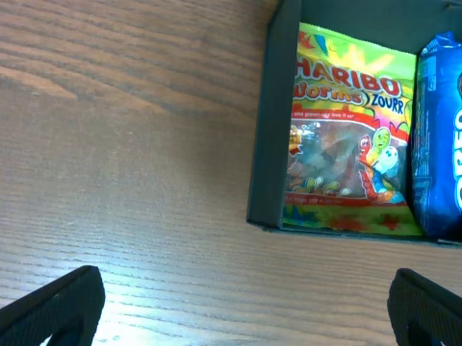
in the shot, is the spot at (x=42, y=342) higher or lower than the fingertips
The spot at (x=42, y=342) is lower in the shot.
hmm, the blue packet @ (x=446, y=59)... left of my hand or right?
That's right.
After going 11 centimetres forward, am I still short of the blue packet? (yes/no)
Yes
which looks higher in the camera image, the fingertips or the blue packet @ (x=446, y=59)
The blue packet @ (x=446, y=59) is higher in the camera image.
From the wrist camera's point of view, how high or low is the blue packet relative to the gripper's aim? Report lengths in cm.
Go 4.3 centimetres up.
